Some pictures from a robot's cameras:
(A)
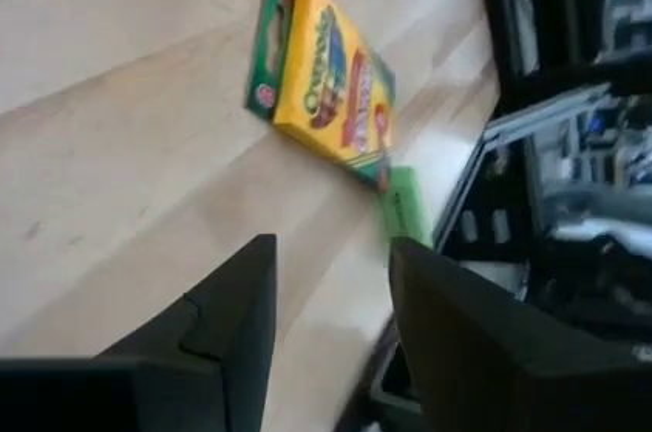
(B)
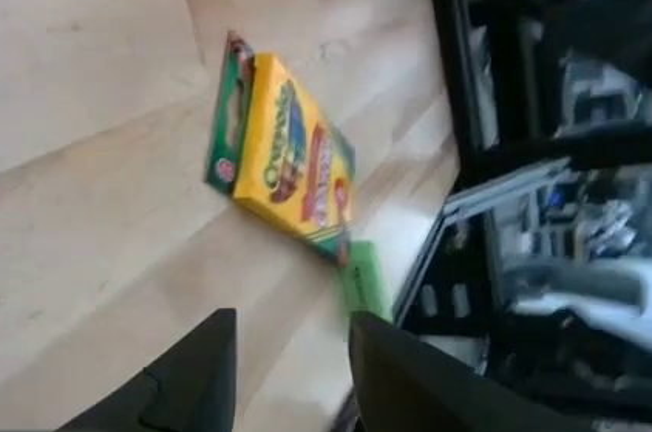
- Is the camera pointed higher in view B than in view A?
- yes
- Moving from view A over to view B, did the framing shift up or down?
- up
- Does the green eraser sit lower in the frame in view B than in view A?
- yes
